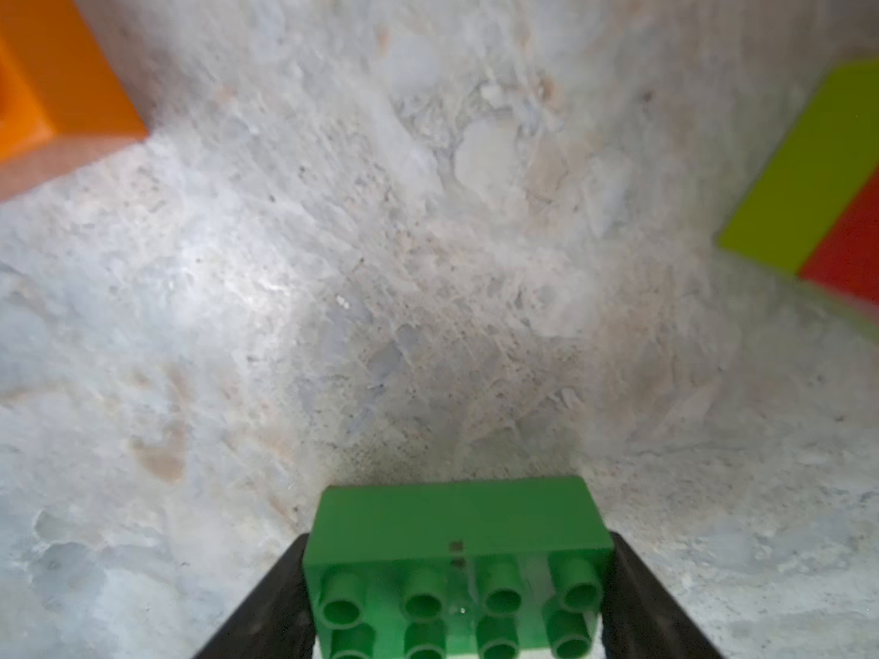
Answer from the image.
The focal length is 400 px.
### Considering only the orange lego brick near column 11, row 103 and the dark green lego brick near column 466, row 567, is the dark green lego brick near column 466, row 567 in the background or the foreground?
The background.

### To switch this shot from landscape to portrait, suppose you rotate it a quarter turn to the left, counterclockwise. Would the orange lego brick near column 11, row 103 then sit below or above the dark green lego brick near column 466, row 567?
Below.

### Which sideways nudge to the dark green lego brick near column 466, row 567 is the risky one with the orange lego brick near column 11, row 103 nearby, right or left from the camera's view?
Left.

